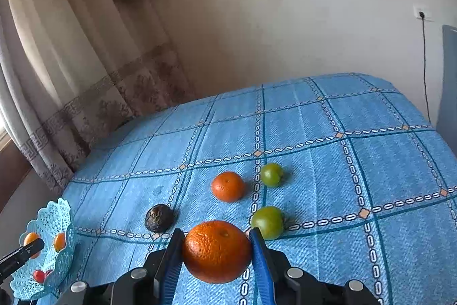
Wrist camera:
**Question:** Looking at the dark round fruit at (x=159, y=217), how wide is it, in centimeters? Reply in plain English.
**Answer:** The dark round fruit at (x=159, y=217): about 3.5 cm.

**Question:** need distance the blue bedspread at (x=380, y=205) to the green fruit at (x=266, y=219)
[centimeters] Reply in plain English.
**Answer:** approx 12.8 cm

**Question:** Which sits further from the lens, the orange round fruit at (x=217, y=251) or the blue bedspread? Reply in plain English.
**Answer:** I think the blue bedspread.

